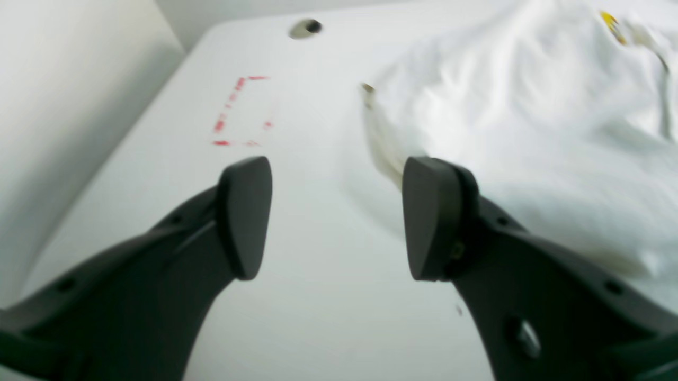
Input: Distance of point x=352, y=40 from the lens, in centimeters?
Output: Approx. 50.6cm.
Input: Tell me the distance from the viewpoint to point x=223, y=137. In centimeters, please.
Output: Approx. 40.4cm.
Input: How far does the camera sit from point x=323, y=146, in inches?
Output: Approx. 14.2in.
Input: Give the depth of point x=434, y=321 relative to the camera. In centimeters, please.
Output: Approx. 22.4cm.
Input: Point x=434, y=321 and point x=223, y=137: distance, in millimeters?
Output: Approx. 350mm.
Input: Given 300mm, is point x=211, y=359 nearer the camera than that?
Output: Yes.
